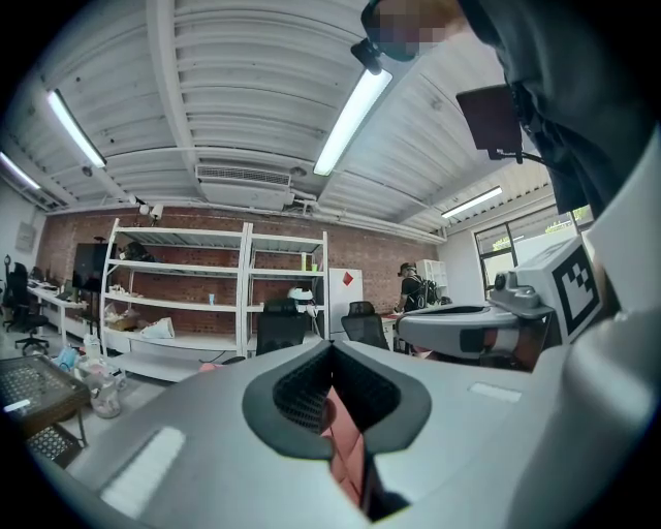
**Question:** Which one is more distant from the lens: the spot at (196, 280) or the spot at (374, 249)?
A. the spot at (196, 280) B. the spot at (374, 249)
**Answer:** B.

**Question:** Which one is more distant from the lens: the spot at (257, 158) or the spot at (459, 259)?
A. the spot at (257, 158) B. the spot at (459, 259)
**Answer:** B.

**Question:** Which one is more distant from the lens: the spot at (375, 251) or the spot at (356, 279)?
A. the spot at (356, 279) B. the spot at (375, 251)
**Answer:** B.

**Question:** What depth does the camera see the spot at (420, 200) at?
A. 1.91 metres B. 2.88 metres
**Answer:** B.

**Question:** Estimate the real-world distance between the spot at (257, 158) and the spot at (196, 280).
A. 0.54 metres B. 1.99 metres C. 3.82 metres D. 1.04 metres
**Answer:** B.

